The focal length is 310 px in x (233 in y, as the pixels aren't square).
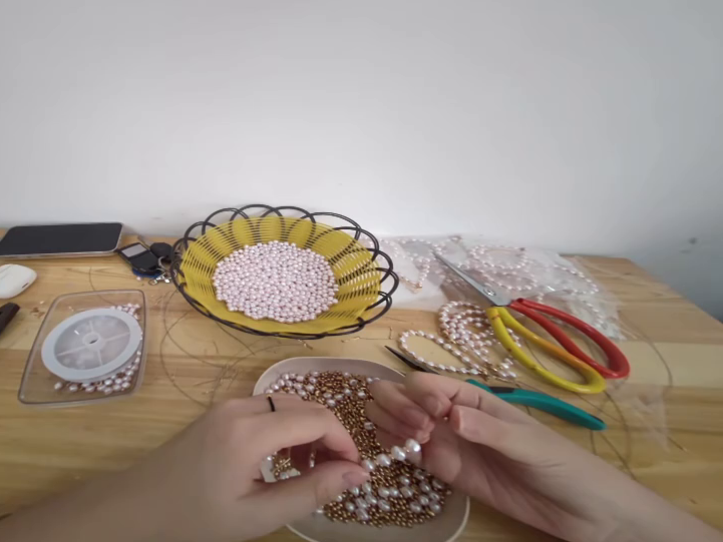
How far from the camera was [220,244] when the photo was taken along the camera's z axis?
32.5 centimetres

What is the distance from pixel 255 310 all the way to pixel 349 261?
0.436ft

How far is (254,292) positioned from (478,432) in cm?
19.9

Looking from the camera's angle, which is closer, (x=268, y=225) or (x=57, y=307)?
(x=57, y=307)

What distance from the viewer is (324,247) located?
37.9 cm

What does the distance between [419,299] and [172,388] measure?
0.279m

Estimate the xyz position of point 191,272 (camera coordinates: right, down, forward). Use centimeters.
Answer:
(-15.6, 0.5, 27.3)

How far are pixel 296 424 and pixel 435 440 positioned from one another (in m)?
0.107

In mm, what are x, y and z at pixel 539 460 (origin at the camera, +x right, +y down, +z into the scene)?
(78, 123, 215)

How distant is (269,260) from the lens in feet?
1.142

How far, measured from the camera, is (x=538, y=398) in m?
0.333

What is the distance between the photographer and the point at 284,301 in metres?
0.311

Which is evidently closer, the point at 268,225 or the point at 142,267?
the point at 142,267

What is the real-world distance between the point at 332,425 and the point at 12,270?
0.350 m

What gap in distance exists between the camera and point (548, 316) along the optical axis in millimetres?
429

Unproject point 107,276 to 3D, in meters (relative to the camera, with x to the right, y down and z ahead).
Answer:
(-0.272, 0.013, 0.279)

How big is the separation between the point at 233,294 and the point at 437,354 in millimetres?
200

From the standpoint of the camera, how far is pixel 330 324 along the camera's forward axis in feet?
0.911

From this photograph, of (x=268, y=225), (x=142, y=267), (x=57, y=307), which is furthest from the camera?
(x=268, y=225)

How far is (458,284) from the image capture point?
0.425 m

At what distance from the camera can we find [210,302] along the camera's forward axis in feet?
0.879

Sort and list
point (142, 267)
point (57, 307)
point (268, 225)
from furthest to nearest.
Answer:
point (268, 225) > point (142, 267) > point (57, 307)
